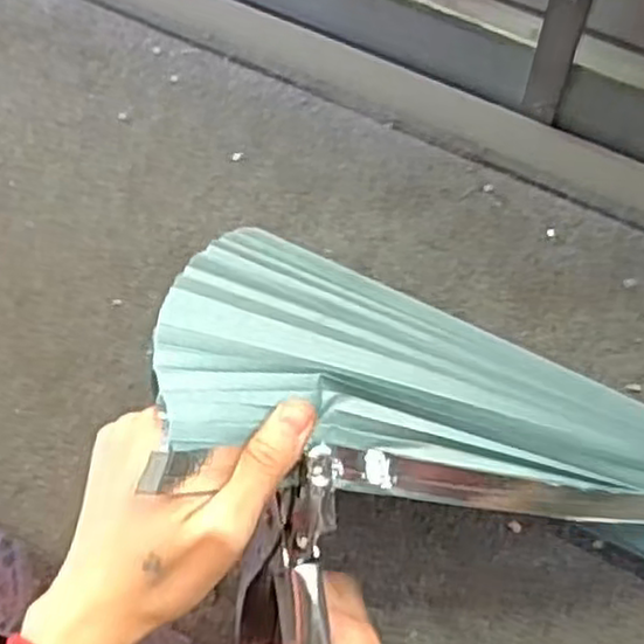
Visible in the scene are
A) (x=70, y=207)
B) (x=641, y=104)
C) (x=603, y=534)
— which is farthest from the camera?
(x=70, y=207)

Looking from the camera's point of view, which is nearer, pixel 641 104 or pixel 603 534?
pixel 603 534

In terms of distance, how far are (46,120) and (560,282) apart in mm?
380

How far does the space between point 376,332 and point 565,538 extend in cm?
17.6

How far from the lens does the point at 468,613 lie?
0.449 meters

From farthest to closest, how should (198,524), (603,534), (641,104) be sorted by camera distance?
(641,104) → (603,534) → (198,524)

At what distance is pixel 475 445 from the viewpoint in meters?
0.349

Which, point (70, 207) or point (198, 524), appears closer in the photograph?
point (198, 524)

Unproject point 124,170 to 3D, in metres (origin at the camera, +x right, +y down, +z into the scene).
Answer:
(-0.137, -0.106, 0.581)

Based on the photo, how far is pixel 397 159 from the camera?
580 mm

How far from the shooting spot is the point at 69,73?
0.619 metres

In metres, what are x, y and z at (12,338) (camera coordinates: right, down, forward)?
(-0.191, 0.010, 0.524)

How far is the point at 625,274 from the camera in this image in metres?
0.537

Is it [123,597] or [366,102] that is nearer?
[123,597]

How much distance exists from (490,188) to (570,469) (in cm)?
26.5

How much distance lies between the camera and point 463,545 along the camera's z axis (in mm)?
465

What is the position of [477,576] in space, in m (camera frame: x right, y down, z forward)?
(0.087, 0.142, 0.457)

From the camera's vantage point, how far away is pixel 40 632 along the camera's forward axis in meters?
0.309

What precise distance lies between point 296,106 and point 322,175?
0.063m

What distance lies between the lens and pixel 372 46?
0.586 metres

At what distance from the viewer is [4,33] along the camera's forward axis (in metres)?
0.636

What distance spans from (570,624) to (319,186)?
0.320 meters

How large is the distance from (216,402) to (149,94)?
1.226ft
